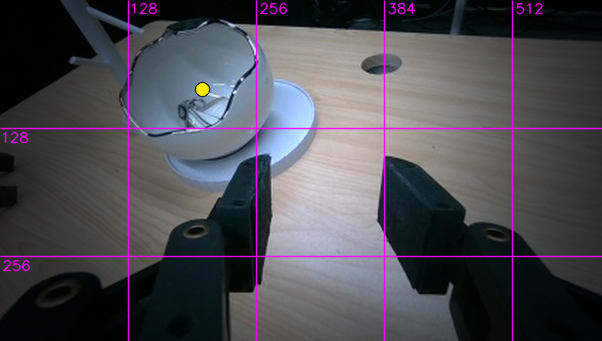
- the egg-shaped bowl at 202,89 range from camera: 330 millimeters
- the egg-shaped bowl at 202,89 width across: 140 millimeters
